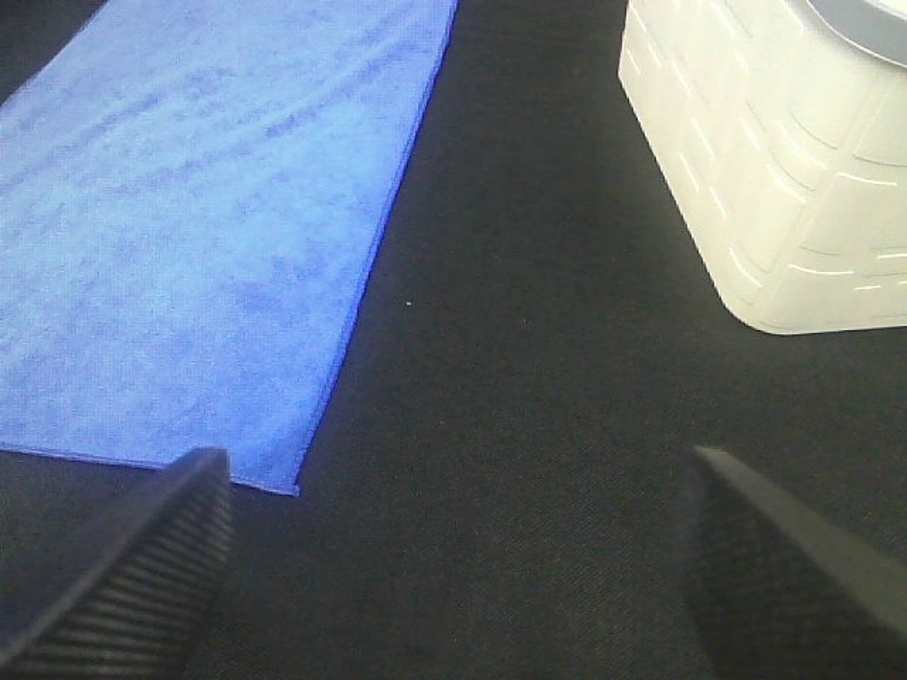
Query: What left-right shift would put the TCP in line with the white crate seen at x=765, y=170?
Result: right 6.9 inches
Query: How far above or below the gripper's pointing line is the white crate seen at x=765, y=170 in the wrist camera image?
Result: up 0.3 inches
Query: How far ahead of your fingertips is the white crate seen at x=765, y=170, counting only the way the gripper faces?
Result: roughly 11.1 inches
